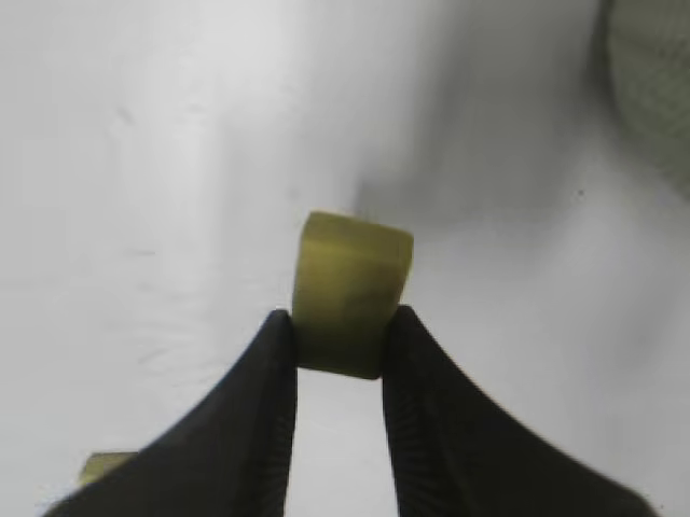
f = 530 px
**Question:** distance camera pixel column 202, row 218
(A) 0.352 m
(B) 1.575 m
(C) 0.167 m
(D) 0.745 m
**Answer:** C

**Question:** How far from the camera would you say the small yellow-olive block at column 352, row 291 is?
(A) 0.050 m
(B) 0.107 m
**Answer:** B

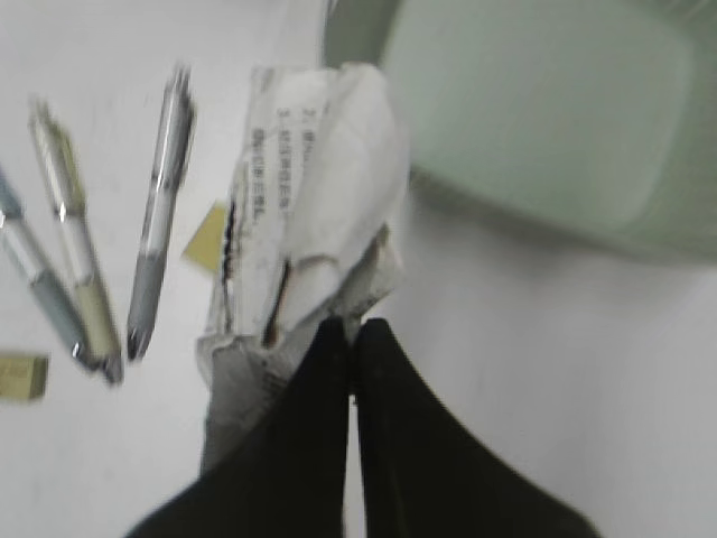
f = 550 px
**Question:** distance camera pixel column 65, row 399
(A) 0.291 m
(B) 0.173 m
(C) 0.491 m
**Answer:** A

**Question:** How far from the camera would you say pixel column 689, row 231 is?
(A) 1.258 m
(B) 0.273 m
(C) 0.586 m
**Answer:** B

